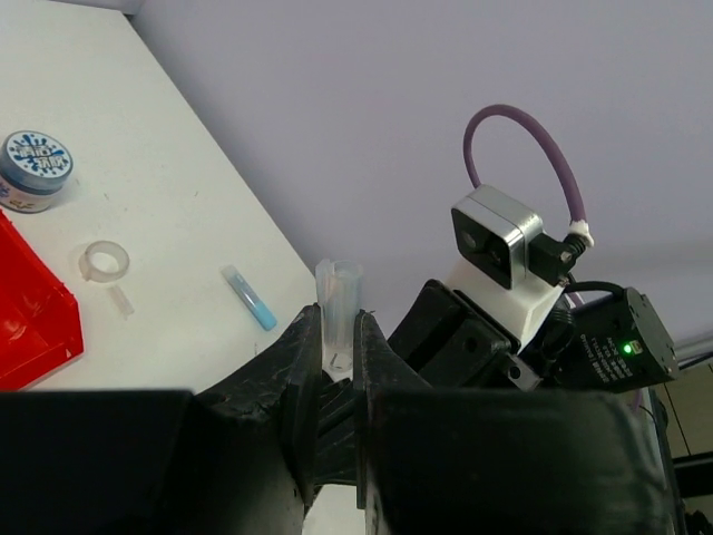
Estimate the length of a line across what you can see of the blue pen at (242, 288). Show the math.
Physical span: about 12.0 cm
Edge pixels: (225, 266), (272, 327)
Span in the image = sqrt((272 - 225)^2 + (327 - 266)^2) = 77 px
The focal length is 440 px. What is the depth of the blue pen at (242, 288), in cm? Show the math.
Distance = focal length * physical span / span in the image = 440 * 12.0 / 77 = 68.6 cm
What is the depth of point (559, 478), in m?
0.030
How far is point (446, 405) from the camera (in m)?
0.033
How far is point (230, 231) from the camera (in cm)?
72.8
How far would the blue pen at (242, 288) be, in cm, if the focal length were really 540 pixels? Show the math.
Distance = focal length * physical span / span in the image = 540 * 12.0 / 77 = 84.2 cm
